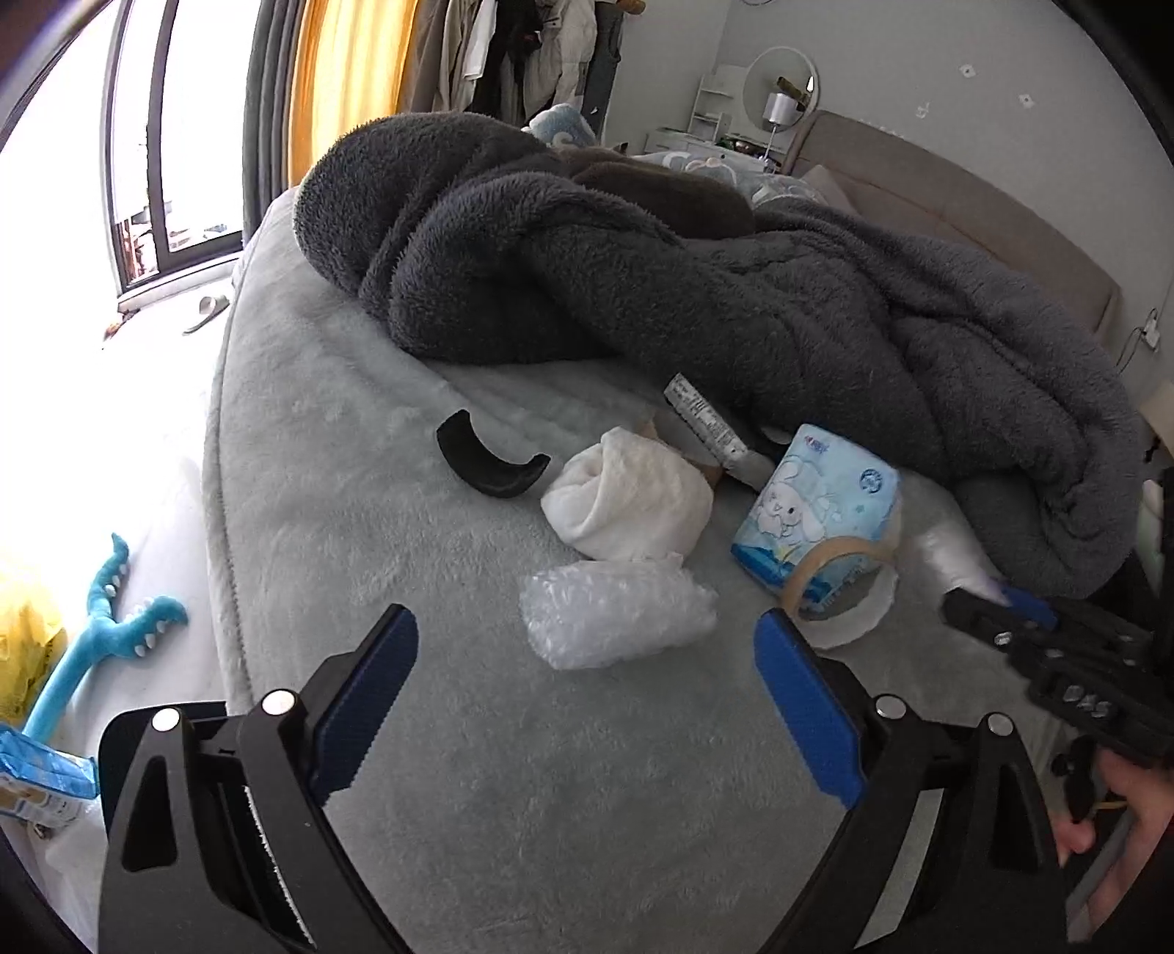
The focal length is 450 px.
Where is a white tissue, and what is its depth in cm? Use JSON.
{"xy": [625, 498], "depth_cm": 16.8}
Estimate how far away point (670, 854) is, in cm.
10.2
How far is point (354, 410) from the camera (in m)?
0.225
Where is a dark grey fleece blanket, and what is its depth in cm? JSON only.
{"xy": [939, 359], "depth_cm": 29.6}
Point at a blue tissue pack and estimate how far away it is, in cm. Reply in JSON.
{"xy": [829, 488], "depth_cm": 18.2}
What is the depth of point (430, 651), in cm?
14.2
